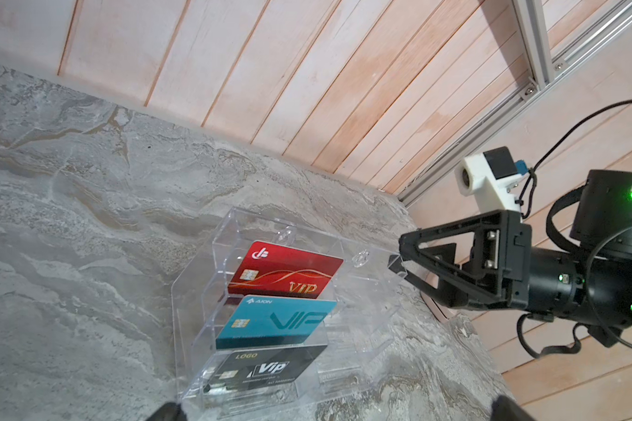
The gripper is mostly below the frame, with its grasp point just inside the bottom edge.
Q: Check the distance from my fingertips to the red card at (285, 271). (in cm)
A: 13.0
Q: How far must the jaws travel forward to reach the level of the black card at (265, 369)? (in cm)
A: 9.7
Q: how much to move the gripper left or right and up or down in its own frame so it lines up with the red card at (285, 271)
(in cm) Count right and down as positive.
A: -3.6, 3.0
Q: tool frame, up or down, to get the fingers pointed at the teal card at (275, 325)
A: down
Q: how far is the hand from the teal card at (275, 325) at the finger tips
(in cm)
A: 13.3
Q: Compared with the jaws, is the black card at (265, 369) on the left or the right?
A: left
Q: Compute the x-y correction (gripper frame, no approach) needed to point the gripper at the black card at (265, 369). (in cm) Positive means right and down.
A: -5.1, 9.4
